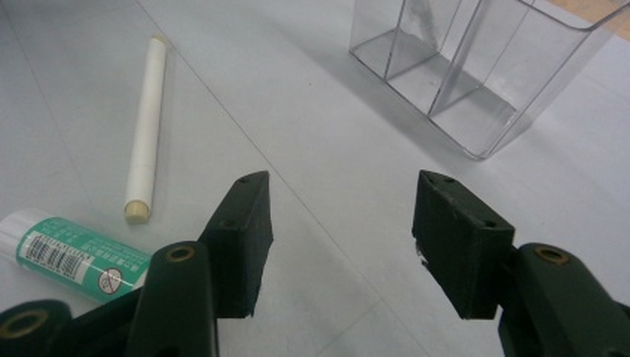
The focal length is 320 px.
closest to lens, the point at column 395, row 220 or the point at column 598, row 29: the point at column 598, row 29
closer to viewer the point at column 608, row 73 vs the point at column 605, row 217: the point at column 605, row 217
the point at column 299, row 148 vs the point at column 514, row 31 closest: the point at column 514, row 31
the point at column 275, row 214 camera depth: 172 mm
